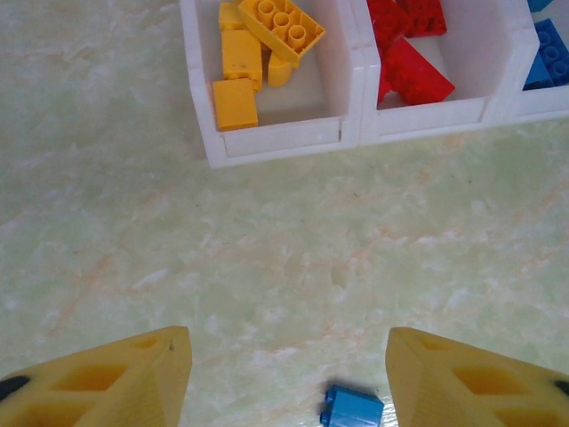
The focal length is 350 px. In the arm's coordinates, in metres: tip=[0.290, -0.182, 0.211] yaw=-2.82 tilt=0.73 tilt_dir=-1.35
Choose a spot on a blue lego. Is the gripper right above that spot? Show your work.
Blue lego: pixel (350, 408)
Going straight down, the gripper lands at: (268, 300)
Error right in the image ~ 0.063 m
Error up in the image ~ -0.080 m
Image right, in the arm's axes = (cos(yaw), sin(yaw)) = (cos(-2.82), sin(-2.82)) = (-0.949, -0.316)
Image up, in the arm's axes = (-sin(yaw), cos(yaw)) = (0.316, -0.949)
Move = error right * image right + error up * image up = 0.063 * (-0.949, -0.316) + (-0.080) * (0.316, -0.949) = (-0.085, 0.056) m
Target = tip + move = (0.290, -0.182) + (-0.085, 0.056) = (0.205, -0.126) m
Length of the move = sqrt((-0.085)**2 + 0.056**2) = 0.102 m
Lined up (within 0.02 m)? 0.102 >= 0.02, so no
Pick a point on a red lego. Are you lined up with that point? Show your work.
Red lego: pixel (412, 76)
Going straight down, the gripper lands at: (268, 300)
Error right in the image ~ 0.115 m
Error up in the image ~ 0.185 m
Image right, in the arm's axes = (cos(yaw), sin(yaw)) = (cos(-2.82), sin(-2.82)) = (-0.949, -0.316)
Image up, in the arm's axes = (-sin(yaw), cos(yaw)) = (0.316, -0.949)
Move = error right * image right + error up * image up = 0.115 * (-0.949, -0.316) + 0.185 * (0.316, -0.949) = (-0.051, -0.212) m
Target = tip + move = (0.290, -0.182) + (-0.051, -0.212) = (0.239, -0.394) m
Length of the move = sqrt((-0.051)**2 + (-0.212)**2) = 0.218 m
Lined up (within 0.02 m)? 0.218 >= 0.02, so no
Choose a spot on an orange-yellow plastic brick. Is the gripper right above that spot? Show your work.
Orange-yellow plastic brick: pixel (234, 95)
Going straight down, the gripper lands at: (268, 300)
Error right in the image ~ -0.033 m
Error up in the image ~ 0.158 m
Image right, in the arm's axes = (cos(yaw), sin(yaw)) = (cos(-2.82), sin(-2.82)) = (-0.949, -0.316)
Image up, in the arm's axes = (-sin(yaw), cos(yaw)) = (0.316, -0.949)
Move = error right * image right + error up * image up = -0.033 * (-0.949, -0.316) + 0.158 * (0.316, -0.949) = (0.081, -0.140) m
Target = tip + move = (0.290, -0.182) + (0.081, -0.140) = (0.371, -0.322) m
Length of the move = sqrt(0.081**2 + (-0.140)**2) = 0.162 m
Lined up (within 0.02 m)? 0.162 >= 0.02, so no
